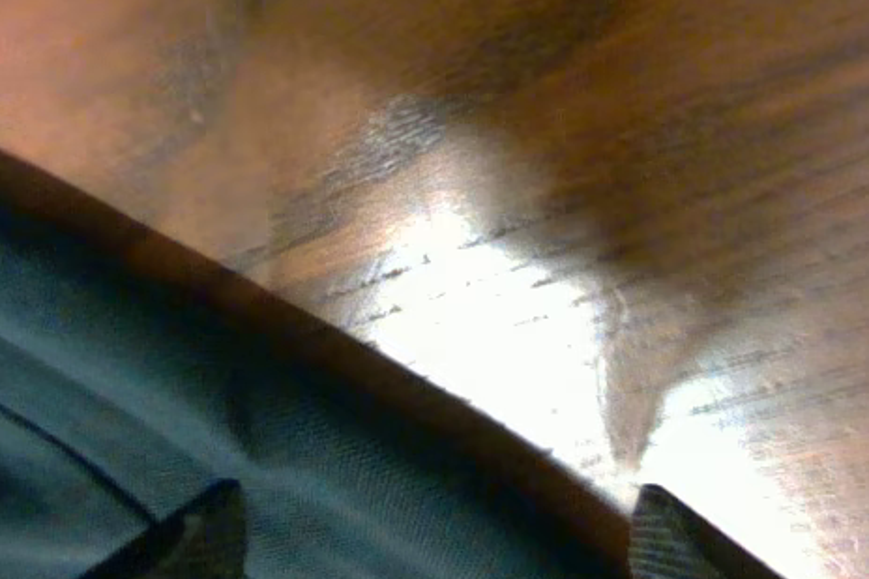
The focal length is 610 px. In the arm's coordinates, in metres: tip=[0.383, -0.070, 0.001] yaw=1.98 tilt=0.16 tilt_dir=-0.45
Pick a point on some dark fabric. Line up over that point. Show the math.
Dark fabric: pixel (60, 401)
Spot straight below the gripper: (448, 474)
Gap right in the image ≈ -0.074 m
Gap up in the image ≈ 0.006 m
Image right, in the arm's axes = (cos(yaw), sin(yaw)) = (cos(1.98), sin(1.98)) = (-0.398, 0.917)
Image up, in the arm's axes = (-sin(yaw), cos(yaw)) = (-0.917, -0.398)
Move = gap right × image right + gap up × image up = -0.074 × (-0.398, 0.917) + 0.006 × (-0.917, -0.398) = (0.024, -0.070) m
Target = tip + move = (0.383, -0.070) + (0.024, -0.070) = (0.407, -0.140) m
Length of the move = √(0.024² + (-0.070)²) = 0.074 m
Lined up to begin with (within 0.02 m)? 0.074 ≥ 0.02, so no
